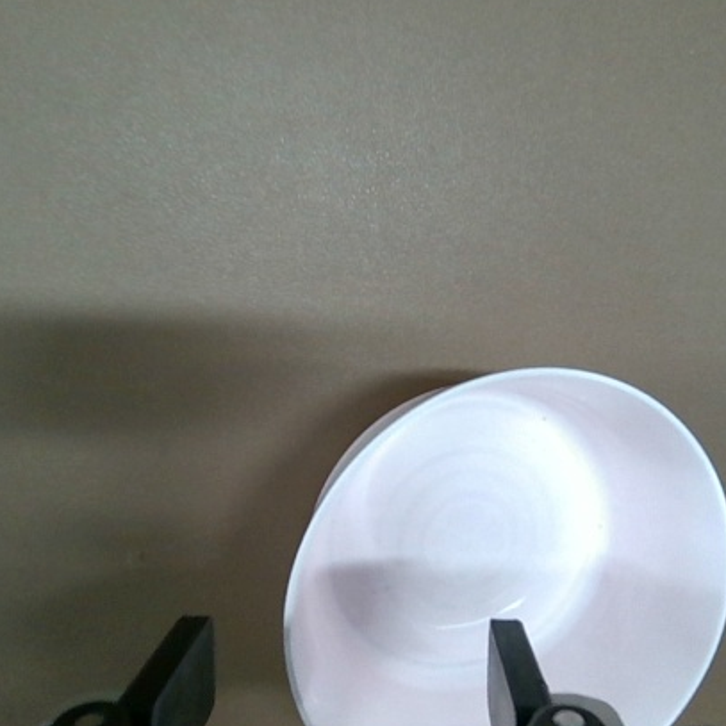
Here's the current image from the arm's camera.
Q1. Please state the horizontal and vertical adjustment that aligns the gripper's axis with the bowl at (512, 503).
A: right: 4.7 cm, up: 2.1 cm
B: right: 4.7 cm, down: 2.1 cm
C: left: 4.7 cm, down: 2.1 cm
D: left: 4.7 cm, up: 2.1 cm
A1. A

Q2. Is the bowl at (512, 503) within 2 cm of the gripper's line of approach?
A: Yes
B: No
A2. B

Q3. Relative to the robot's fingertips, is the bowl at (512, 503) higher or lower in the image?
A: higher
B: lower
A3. A

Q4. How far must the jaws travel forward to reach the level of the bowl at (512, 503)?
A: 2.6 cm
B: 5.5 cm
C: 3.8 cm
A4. B

